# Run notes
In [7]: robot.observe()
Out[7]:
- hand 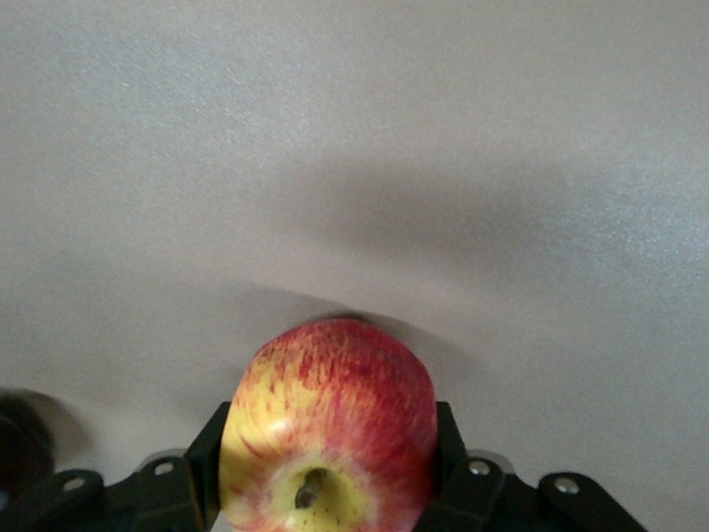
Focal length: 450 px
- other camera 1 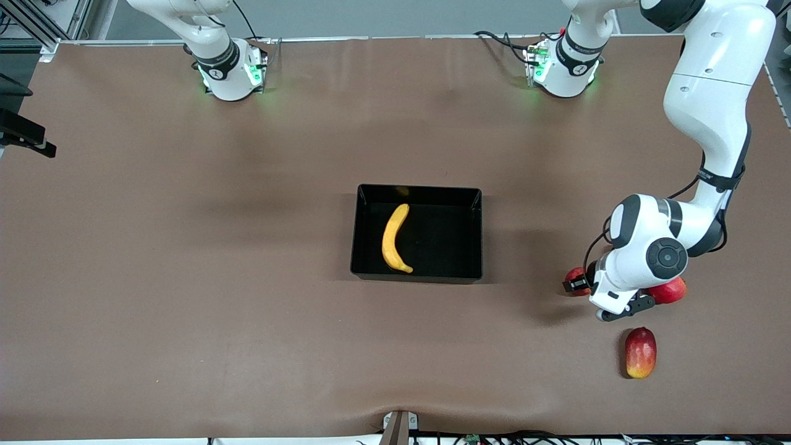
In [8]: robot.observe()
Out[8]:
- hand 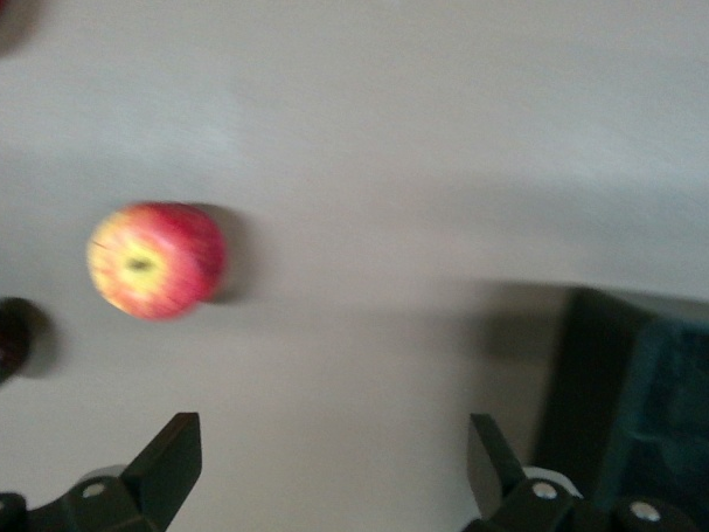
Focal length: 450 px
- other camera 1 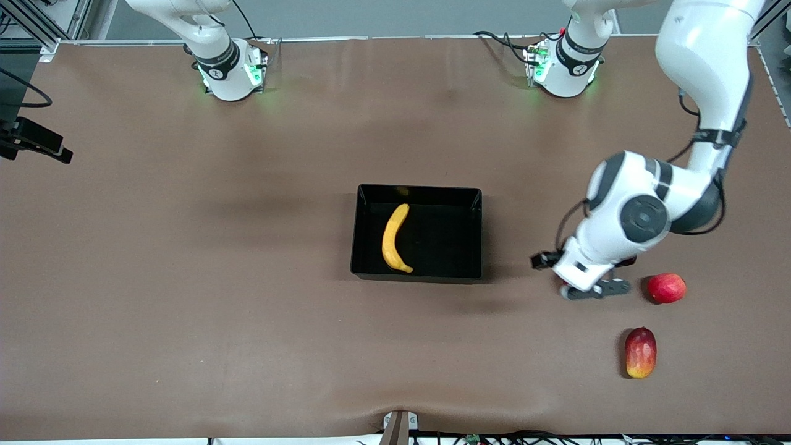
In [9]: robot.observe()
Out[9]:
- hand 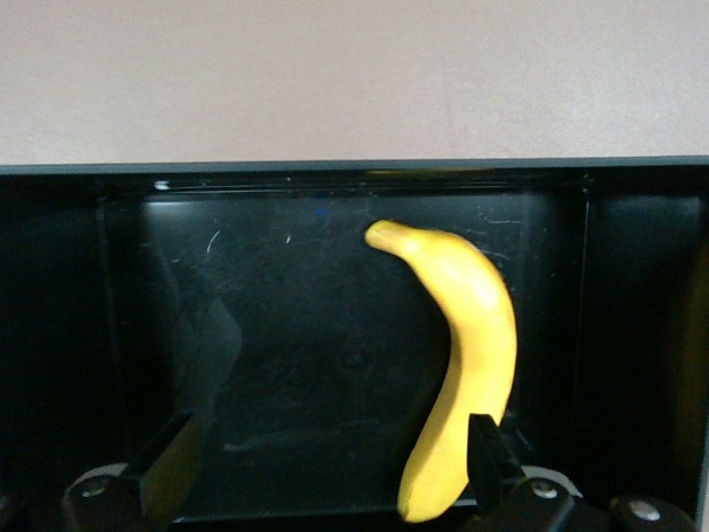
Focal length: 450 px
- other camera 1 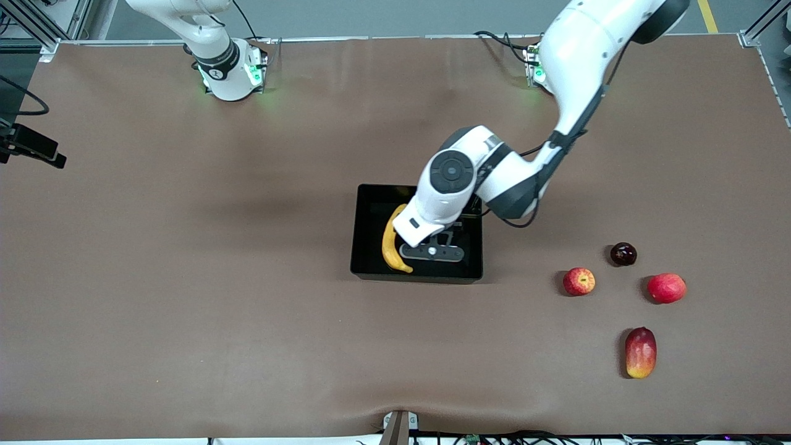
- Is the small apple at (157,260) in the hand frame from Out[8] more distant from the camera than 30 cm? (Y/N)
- N
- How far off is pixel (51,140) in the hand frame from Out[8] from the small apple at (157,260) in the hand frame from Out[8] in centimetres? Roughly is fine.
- Roughly 13 cm
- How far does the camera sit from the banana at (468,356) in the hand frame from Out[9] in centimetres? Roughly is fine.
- Roughly 26 cm
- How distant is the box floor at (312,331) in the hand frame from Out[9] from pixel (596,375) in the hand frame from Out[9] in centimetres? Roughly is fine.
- Roughly 18 cm
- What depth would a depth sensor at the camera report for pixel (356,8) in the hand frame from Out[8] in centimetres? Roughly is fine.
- Roughly 28 cm
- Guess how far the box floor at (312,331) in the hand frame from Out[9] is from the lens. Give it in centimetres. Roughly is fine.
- Roughly 28 cm
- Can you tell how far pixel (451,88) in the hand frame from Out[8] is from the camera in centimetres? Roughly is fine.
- Roughly 28 cm
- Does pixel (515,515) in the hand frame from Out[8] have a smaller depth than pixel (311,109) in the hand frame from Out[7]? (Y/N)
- Y
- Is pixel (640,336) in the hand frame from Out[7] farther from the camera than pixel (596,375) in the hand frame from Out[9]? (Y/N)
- N
